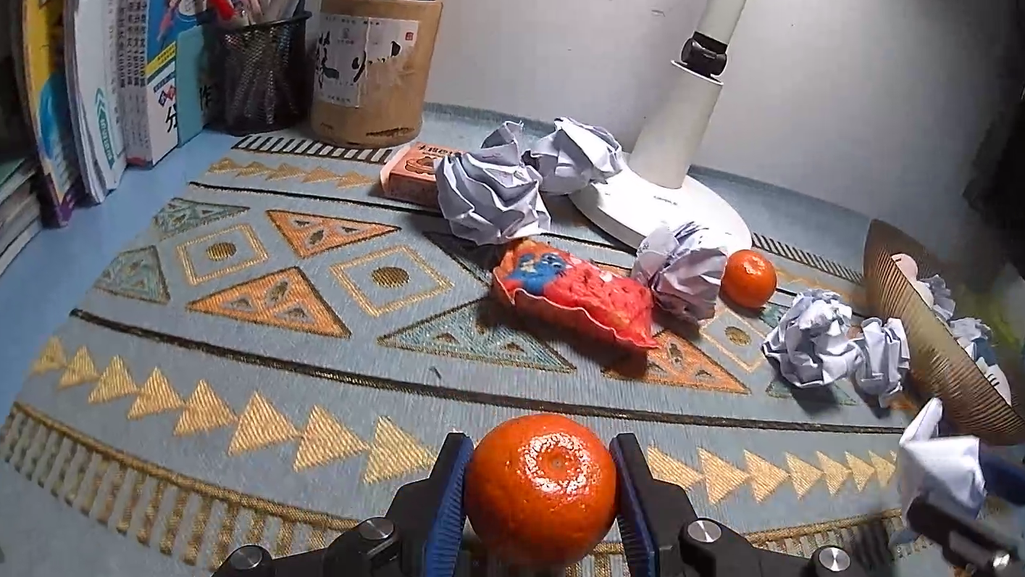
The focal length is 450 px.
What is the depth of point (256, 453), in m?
0.130
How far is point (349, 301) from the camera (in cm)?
19.2
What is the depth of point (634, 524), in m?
0.086
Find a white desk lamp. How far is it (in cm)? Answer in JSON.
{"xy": [653, 192], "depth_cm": 32.7}
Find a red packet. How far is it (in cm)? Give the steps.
Pixel: (548, 283)
Endpoints: (498, 265), (651, 319)
Span in pixels = √((651 - 498)² + (319 - 265)²) = 162 px
Actual span ≈ 7.9 cm
Depth = focal length · actual span / span in pixels = 450 · 7.9 / 162 = 21.9 cm
